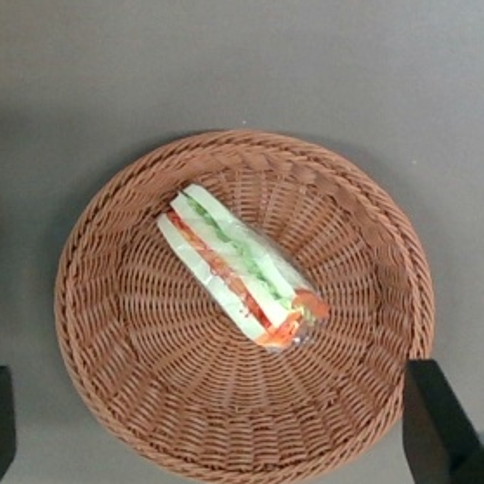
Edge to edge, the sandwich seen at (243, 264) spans 5.6 centimeters.
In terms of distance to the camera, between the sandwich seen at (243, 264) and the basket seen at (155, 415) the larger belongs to the basket.
